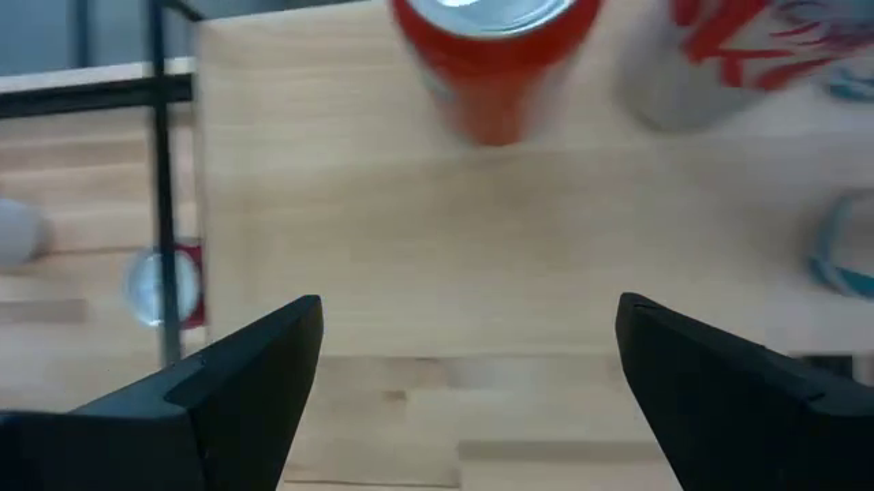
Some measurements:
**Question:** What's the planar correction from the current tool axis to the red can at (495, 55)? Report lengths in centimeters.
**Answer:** Move 0.5 cm to the right and 6.1 cm up.

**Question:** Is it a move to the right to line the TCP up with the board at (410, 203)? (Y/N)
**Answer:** N.

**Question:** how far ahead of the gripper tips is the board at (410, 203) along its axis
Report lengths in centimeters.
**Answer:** 13.6 cm more.

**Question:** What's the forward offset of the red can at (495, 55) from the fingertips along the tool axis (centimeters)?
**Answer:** Estimated 3.2 cm.

